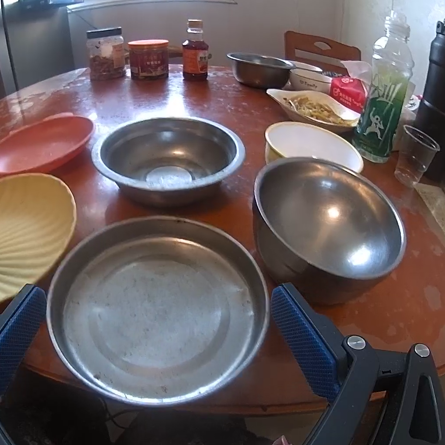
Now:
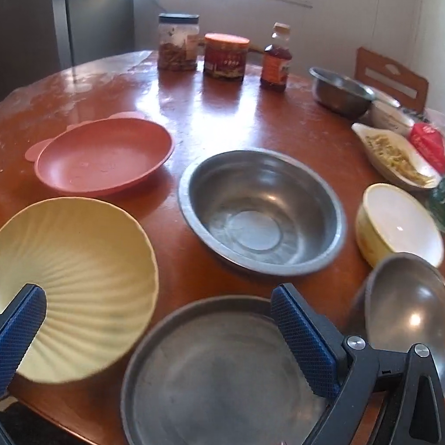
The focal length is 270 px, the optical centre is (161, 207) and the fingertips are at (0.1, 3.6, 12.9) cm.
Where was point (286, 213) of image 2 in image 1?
[193, 161]
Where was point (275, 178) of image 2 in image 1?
[177, 135]
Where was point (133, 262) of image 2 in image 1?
[62, 210]
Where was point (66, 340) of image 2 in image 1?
[11, 279]
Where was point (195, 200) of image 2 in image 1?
[110, 160]
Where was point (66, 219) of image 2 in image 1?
[10, 193]
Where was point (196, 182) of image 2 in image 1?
[109, 147]
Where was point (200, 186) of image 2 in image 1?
[114, 151]
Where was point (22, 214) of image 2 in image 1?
out of view
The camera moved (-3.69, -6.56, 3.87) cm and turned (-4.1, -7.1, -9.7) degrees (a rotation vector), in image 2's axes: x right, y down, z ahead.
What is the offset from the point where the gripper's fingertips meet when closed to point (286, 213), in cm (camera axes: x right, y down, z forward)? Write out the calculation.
In image 1: (193, 161)
Lens distortion: large, but it has little effect on this depth
Without the rotation = (193, 161) rotated by (4.1, 7.1, 9.7) degrees = (238, 149)
Parallax in y = 149 − 213 = -64 px
Pixels from centre = 149 − 207 = -58 px
Depth = (focal length × move down − pixels from centre × move ahead) ÷ parallax = (270 × (-6.56) − (-58) × 3.87) ÷ (-64) = (-1771.2 − (-224.46)) ÷ (-64) = -1546.74 ÷ (-64) = 24.2 cm
Right of the camera ≈ 12.1 cm
Down from the camera ≈ 0.6 cm
From the fingertips = (right, down, depth) − fingertips = (12.1, 0.6, 24.2) − (0.1, 3.6, 12.9) = (12.0, -3.0, 11.3) cm
Between the fingers? no
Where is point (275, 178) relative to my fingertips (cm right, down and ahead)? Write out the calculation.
In image 1: (177, 135)
Lens distortion: small
Without the rotation = (177, 135) rotated by (4.1, 7.1, 9.7) degrees = (226, 119)
Parallax in y = 119 − 178 = -59 px
Pixels from centre = 119 − 207 = -88 px
Depth = (focal length × move down − pixels from centre × move ahead) ÷ parallax = (270 × (-6.56) − (-88) × 3.87) ÷ (-59) = (-1771.2 − (-340.56)) ÷ (-59) = -1430.64 ÷ (-59) = 24.2 cm
Right of the camera ≈ 11.0 cm
Down from the camera ≈ -2.8 cm
From the fingertips = (right, down, depth) − fingertips = (11.0, -2.8, 24.2) − (0.1, 3.6, 12.9) = (10.9, -6.4, 11.3) cm
Between the fingers? no
